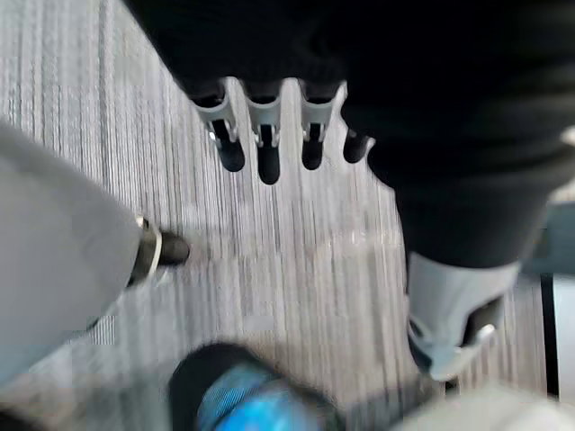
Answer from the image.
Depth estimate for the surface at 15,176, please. The surface at 15,176 appears at a camera distance of 11 cm.
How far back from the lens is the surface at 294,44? The z-distance from the camera to the surface at 294,44 is 6 cm.
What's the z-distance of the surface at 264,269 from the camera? The surface at 264,269 sits 56 cm from the camera.
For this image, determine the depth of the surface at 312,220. The camera is separated from the surface at 312,220 by 64 cm.
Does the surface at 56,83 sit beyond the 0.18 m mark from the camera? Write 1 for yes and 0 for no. 1
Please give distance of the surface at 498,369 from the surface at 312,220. A string stretched from the surface at 498,369 to the surface at 312,220 would measure 105 cm.
